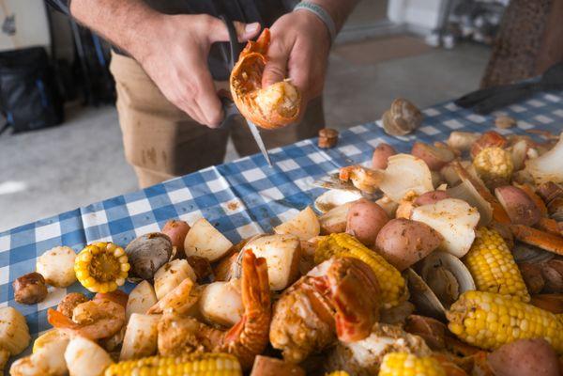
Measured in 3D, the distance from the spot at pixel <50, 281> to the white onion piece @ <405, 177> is 360mm.
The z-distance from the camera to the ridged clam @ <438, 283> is 494mm.
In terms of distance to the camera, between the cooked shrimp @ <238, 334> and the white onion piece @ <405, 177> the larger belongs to the white onion piece.
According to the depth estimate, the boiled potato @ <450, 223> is 500mm from the camera.
